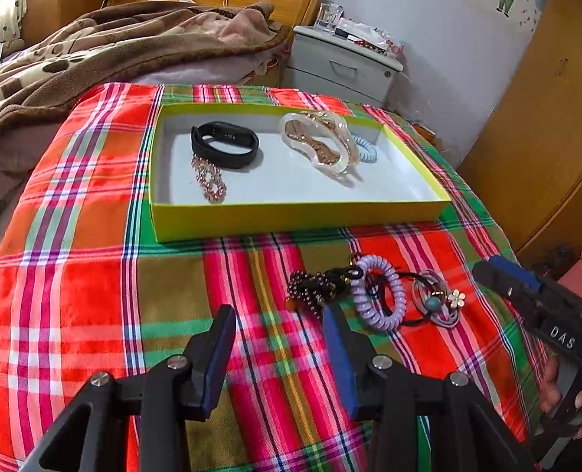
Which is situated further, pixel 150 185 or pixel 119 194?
pixel 119 194

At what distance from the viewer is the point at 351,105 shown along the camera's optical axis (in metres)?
0.423

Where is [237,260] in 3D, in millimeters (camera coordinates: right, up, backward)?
(-34, -16, -166)

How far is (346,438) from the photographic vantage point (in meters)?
0.113

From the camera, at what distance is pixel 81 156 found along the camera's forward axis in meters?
0.184

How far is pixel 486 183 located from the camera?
3.513 feet

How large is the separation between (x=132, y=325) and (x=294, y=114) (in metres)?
0.236

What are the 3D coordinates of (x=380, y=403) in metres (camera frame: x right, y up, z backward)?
(0.026, -0.048, -0.063)

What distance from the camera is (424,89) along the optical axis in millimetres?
1097

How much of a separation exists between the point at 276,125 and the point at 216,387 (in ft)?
0.871

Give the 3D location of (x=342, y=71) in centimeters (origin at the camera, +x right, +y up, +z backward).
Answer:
(18.8, 57.7, -79.7)

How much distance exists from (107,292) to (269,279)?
101 millimetres

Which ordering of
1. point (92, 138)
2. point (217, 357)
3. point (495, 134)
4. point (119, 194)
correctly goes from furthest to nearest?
point (495, 134)
point (92, 138)
point (119, 194)
point (217, 357)

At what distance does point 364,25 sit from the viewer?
2.700ft

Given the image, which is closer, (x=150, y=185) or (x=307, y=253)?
(x=150, y=185)

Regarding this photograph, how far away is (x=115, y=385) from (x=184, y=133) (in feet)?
0.797

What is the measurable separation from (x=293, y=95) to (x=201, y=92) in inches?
5.50

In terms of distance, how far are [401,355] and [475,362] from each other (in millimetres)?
87

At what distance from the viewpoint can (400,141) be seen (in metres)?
0.303

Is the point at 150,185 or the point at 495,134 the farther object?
the point at 495,134

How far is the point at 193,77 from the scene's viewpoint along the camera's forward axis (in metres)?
0.474

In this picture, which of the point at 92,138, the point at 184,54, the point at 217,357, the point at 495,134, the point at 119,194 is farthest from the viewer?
the point at 495,134

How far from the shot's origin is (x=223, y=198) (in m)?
0.198
